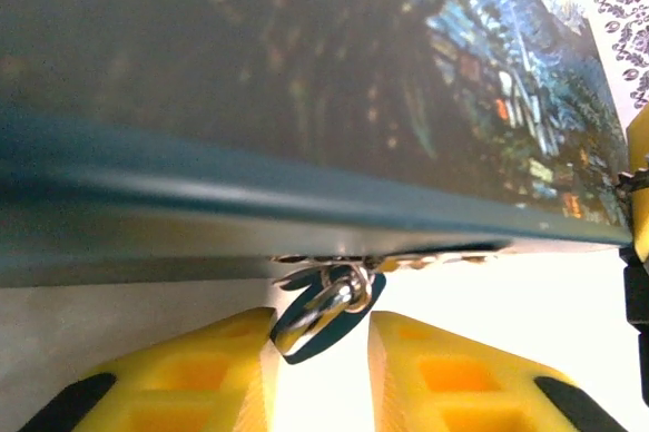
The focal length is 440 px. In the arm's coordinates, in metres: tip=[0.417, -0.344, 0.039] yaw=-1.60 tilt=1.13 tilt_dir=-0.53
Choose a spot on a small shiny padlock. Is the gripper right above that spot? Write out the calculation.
Small shiny padlock: at (330, 303)
Going straight down, the gripper lands at: (323, 330)
Gap right in the picture ≈ -0.013 m
Gap up in the picture ≈ 0.002 m
Picture right, in the arm's axes = (cos(yaw), sin(yaw)) = (cos(-1.60), sin(-1.60)) = (-0.029, -1.000)
Picture up, in the arm's axes = (-sin(yaw), cos(yaw)) = (1.000, -0.029)
Move = gap right · picture right + gap up · picture up = -0.013 · (-0.029, -1.000) + 0.002 · (1.000, -0.029) = (0.002, 0.013) m
New position = tip + move = (0.417, -0.344) + (0.002, 0.013) = (0.419, -0.331) m
Length of the move = √(0.002² + 0.013²) = 0.013 m
Lined up (within 0.02 m)? 0.013 < 0.02, so yes
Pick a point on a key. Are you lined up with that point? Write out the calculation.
Key: at (636, 176)
Going straight down, the gripper lands at: (323, 330)
Gap right in the picture ≈ 0.036 m
Gap up in the picture ≈ 0.030 m
Picture right, in the arm's axes = (cos(yaw), sin(yaw)) = (cos(-1.60), sin(-1.60)) = (-0.029, -1.000)
Picture up, in the arm's axes = (-sin(yaw), cos(yaw)) = (1.000, -0.029)
Move = gap right · picture right + gap up · picture up = 0.036 · (-0.029, -1.000) + 0.030 · (1.000, -0.029) = (0.029, -0.037) m
New position = tip + move = (0.417, -0.344) + (0.029, -0.037) = (0.446, -0.381) m
Length of the move = √(0.029² + (-0.037)²) = 0.047 m
Lined up (within 0.02 m)? 0.047 ≥ 0.02, so no
